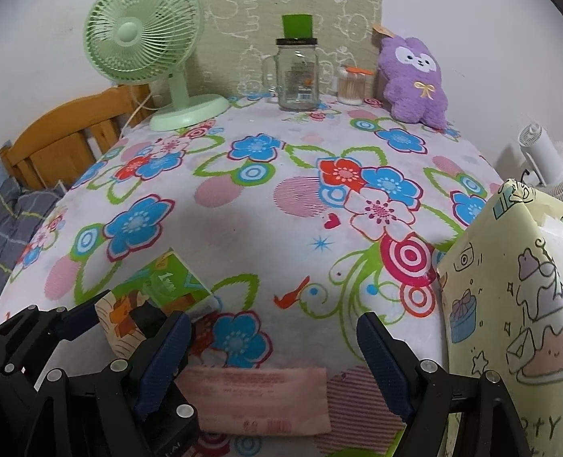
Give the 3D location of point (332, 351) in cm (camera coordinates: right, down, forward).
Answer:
(3.2, 7.4, 13.5)

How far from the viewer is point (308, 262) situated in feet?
0.601

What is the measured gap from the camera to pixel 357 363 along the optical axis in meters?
0.128

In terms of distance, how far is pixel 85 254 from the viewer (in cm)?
20.1

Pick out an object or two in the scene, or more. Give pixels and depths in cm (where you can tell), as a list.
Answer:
- pack [154, 299]: 12.8 cm
- pale yellow cartoon-print tissue box [516, 336]
- flat pink tissue packet [262, 400]: 10.8 cm

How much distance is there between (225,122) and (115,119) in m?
0.426

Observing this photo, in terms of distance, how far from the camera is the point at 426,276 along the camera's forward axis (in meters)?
0.167

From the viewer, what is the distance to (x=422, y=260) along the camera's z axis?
178 millimetres

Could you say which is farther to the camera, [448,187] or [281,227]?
[448,187]

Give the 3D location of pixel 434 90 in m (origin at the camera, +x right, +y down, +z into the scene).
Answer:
(0.288, -0.267, 0.350)

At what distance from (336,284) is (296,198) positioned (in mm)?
99

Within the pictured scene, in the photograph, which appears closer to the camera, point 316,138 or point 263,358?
point 263,358

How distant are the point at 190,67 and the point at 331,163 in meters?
0.462

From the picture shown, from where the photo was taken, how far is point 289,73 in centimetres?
36.7

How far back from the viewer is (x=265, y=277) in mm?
175

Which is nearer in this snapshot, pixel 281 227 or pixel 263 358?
pixel 263 358

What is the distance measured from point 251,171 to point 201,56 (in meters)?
0.417

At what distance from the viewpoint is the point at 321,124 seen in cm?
36.9
